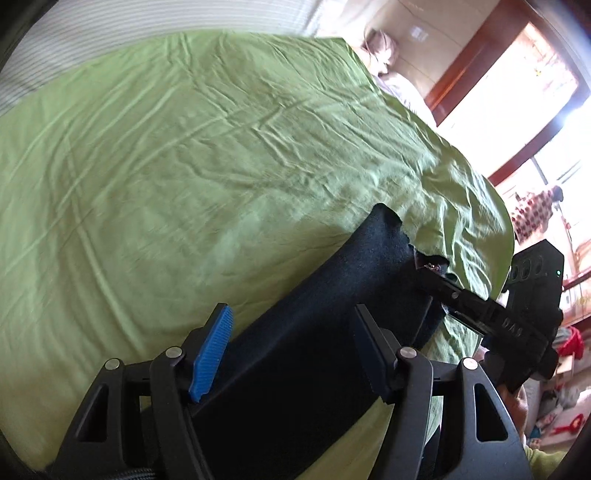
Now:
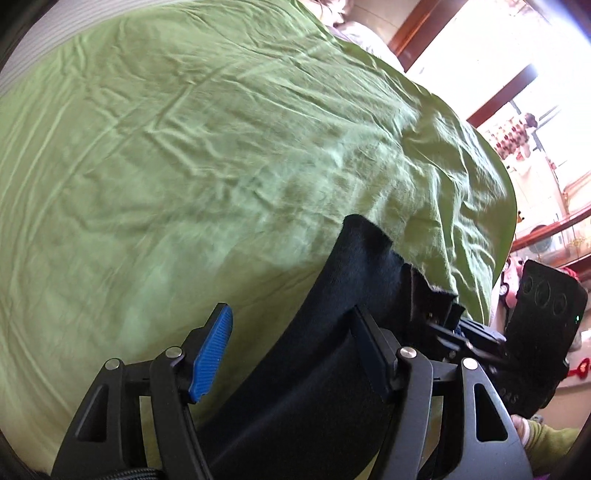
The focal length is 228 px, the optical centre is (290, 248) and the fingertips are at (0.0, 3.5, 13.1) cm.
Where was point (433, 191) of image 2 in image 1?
[440, 212]
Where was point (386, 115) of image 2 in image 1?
[412, 157]
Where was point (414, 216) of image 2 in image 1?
[424, 226]
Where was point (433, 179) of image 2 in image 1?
[441, 205]
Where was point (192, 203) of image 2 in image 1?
[284, 180]
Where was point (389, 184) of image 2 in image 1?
[409, 202]
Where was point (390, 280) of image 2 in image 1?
[400, 249]
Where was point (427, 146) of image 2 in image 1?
[441, 183]
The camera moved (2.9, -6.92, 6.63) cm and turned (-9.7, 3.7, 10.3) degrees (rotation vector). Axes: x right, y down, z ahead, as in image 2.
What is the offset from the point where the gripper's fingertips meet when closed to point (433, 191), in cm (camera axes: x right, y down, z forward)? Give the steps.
Same point in image 1: (440, 212)
Lens distortion: too large to triangulate
Estimated depth ≈ 19.2 cm
Right of the camera ≈ 14.5 cm
Down from the camera ≈ -5.8 cm
Offset = (right, down, depth) - fingertips = (14.5, -5.8, 19.2) - (0.0, 3.5, 13.1) = (14.5, -9.3, 6.1) cm
Is that point where the fingertips would close? no
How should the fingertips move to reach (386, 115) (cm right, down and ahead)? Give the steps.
Same point in image 1: (412, 157)
Lens distortion: large, but it mostly cancels out here
With the camera's turn undone = (412, 157) rotated by (9.7, -3.7, -10.3) degrees = (382, 91)
Shift in y = 91 - 115 = -24 px
Pixels from centre = 91 - 248 = -157 px
Depth = (focal length × move down - pixels from centre × move ahead) / shift = (228 × (-6.92) - (-157) × 6.63) / (-24) = (-1577.76 - (-1040.91)) / (-24) = -536.85 / (-24) = 22.4 cm
Right of the camera ≈ 11.7 cm
Down from the camera ≈ -16.1 cm
Offset = (right, down, depth) - fingertips = (11.7, -16.1, 22.4) - (0.0, 3.5, 13.1) = (11.7, -19.6, 9.3) cm
Is that point where the fingertips would close? no
